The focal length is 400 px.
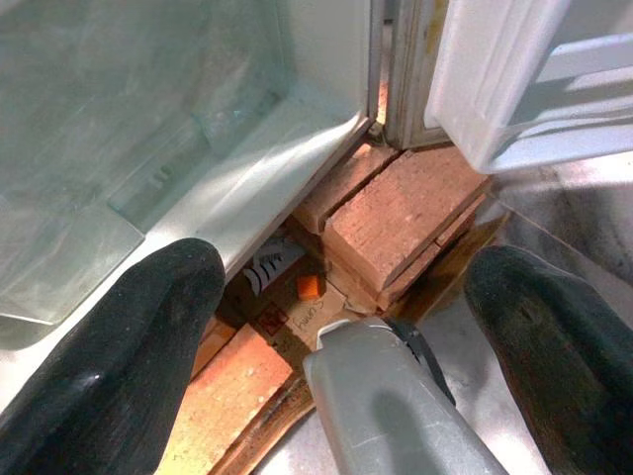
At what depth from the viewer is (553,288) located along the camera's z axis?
0.238 feet

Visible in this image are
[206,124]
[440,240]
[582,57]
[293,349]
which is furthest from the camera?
[293,349]

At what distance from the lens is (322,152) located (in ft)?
1.450

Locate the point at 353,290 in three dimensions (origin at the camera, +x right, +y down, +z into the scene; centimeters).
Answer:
(5.2, 7.1, 58.4)

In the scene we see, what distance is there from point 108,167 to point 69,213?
0.048 meters

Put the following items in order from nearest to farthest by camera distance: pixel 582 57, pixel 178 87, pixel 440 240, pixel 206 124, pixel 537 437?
pixel 537 437 < pixel 582 57 < pixel 178 87 < pixel 206 124 < pixel 440 240

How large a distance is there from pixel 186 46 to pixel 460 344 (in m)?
0.540

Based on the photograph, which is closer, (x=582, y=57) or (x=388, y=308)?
(x=582, y=57)

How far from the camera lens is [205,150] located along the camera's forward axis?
422 mm

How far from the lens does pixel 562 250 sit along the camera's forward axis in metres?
0.663

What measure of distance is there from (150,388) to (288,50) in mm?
425

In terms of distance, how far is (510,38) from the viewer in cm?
25.5

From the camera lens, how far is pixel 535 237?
67.4 cm

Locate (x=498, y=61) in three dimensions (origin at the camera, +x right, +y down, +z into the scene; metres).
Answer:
(0.125, -0.123, 0.275)

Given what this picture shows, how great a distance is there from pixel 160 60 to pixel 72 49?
70mm

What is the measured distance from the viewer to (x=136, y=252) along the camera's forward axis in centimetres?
40.7

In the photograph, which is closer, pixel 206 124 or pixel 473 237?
pixel 206 124

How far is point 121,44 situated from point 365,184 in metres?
0.294

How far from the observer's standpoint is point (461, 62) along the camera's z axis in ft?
1.038

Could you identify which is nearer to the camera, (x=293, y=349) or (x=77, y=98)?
(x=77, y=98)

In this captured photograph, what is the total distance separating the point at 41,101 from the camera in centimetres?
26.2

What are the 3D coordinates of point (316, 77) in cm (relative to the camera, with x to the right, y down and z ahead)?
(-0.2, -17.9, 44.2)

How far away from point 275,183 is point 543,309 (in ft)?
1.227
